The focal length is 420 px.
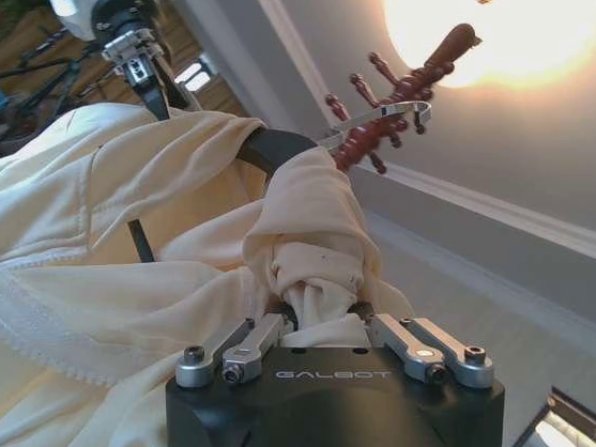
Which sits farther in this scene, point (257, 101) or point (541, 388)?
point (257, 101)

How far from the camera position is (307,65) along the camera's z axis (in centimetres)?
386.4

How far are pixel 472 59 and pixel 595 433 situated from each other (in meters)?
2.682

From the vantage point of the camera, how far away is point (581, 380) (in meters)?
3.104

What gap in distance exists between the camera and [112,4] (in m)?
0.375

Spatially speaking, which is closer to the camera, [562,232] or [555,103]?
[555,103]

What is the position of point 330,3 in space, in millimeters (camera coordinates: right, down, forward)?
(234, -1605, 3002)

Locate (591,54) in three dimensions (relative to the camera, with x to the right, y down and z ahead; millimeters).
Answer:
(1312, -760, 1836)

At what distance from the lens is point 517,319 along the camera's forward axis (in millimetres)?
3626

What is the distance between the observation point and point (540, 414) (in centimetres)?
305.8

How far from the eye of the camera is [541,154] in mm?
2517

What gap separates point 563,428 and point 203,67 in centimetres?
490.9

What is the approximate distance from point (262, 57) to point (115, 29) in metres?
4.200

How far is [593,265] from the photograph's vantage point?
8.879 feet

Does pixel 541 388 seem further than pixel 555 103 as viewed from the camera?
Yes

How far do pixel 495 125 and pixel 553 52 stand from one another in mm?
699

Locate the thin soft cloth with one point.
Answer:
(315,256)

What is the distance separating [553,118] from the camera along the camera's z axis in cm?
225.1
